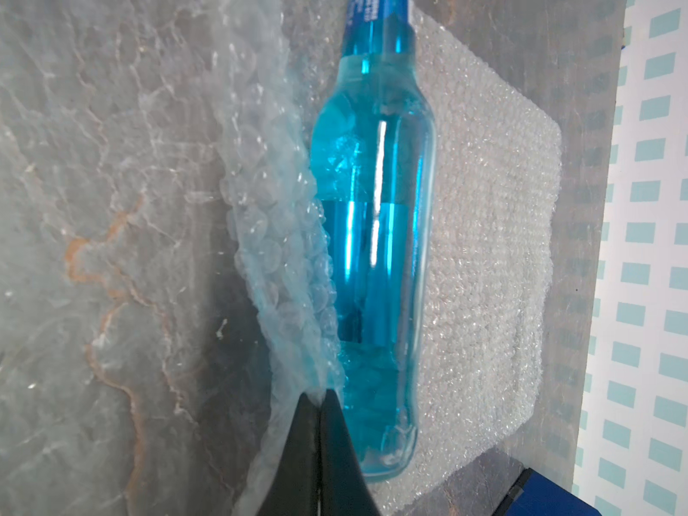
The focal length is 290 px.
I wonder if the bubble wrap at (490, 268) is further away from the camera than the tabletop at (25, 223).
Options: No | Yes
Yes
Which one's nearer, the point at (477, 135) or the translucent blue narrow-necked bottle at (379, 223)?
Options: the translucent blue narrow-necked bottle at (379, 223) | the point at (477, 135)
the translucent blue narrow-necked bottle at (379, 223)
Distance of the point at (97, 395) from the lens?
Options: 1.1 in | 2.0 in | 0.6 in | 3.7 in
3.7 in
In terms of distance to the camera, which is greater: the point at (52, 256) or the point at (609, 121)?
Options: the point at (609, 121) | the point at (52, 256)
the point at (609, 121)
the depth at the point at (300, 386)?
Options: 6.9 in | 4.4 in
4.4 in
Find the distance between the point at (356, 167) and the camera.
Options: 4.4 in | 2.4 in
4.4 in
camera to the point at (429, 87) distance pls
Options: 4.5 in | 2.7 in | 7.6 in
7.6 in
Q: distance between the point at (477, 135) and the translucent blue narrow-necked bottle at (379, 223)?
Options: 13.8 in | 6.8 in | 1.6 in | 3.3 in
6.8 in
